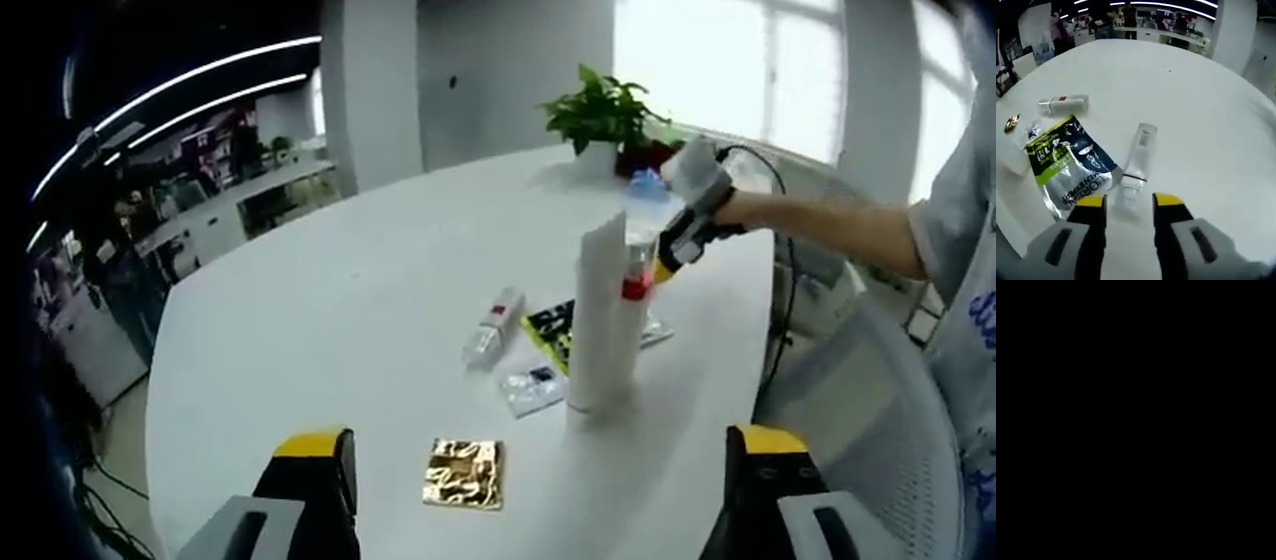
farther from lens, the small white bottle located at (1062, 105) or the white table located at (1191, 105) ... the white table
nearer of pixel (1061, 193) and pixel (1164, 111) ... pixel (1061, 193)
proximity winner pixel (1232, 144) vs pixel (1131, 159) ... pixel (1131, 159)
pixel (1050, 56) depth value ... 203 centimetres
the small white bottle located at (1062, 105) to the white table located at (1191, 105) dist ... 27 centimetres
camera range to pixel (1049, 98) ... 20 centimetres
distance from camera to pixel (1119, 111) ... 22 centimetres
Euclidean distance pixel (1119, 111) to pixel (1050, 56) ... 354 centimetres
